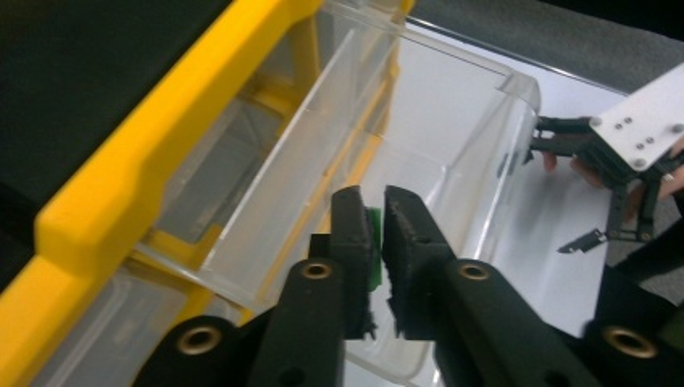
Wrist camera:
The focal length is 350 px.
Looking at this photo, what's the depth of the spot at pixel [531, 189]? [cm] Just the number. 43.6
Camera distance of the spot at pixel [515, 282]? [cm] Just the number. 39.2
Determine whether the spot at pixel [220, 28] or the spot at pixel [139, 297] is closer to the camera. spot at pixel [220, 28]
From the spot at pixel [612, 45], how far is the spot at pixel [531, 189]? [cm] Just the number. 116.7
